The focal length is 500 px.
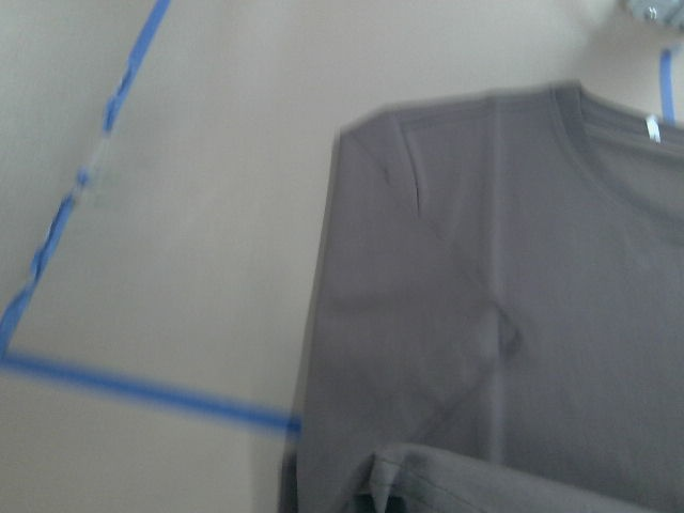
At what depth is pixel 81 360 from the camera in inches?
10.35

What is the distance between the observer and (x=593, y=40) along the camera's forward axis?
0.41 m

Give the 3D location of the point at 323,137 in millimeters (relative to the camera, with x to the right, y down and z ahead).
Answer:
(-13, -84, 342)

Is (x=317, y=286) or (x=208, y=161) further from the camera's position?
(x=208, y=161)

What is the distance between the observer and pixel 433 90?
0.37 m

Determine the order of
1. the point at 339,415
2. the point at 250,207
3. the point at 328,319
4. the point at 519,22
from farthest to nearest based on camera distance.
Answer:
the point at 519,22 > the point at 250,207 > the point at 328,319 > the point at 339,415

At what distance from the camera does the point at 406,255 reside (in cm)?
31.3

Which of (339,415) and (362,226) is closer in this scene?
(339,415)

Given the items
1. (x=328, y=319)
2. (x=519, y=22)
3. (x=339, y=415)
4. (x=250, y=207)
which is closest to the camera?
(x=339, y=415)

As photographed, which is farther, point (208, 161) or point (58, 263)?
point (208, 161)

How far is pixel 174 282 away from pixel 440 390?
0.541 ft

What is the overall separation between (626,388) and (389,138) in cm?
21.8

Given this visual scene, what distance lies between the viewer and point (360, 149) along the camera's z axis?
342mm

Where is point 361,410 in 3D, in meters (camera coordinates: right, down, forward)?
(0.010, 0.082, 0.270)

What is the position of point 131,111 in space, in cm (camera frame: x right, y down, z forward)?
(-14.0, -9.8, 33.0)

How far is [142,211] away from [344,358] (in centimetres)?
15.1

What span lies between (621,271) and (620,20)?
24.1 centimetres

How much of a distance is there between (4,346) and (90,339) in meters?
0.04

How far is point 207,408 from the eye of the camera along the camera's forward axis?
26.2cm

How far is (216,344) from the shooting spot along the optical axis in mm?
276

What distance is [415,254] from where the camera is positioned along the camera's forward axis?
31.4 cm

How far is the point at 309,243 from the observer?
30.9 centimetres

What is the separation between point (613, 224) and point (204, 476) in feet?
1.00
